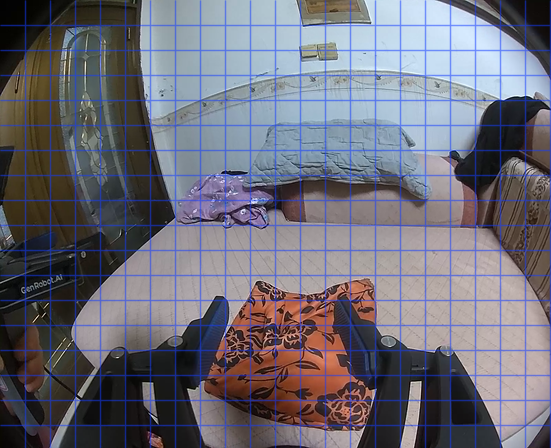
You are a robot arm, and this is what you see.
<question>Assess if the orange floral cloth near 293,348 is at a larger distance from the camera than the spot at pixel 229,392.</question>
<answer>yes</answer>
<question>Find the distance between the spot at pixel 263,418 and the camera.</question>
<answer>0.234 meters</answer>
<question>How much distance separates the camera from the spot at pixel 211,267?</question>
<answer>0.588 meters</answer>
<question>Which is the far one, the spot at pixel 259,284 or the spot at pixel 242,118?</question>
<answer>the spot at pixel 242,118</answer>
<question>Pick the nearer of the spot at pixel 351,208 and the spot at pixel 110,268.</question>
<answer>the spot at pixel 351,208</answer>
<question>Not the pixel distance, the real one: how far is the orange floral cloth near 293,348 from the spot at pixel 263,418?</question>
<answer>0.128 meters</answer>
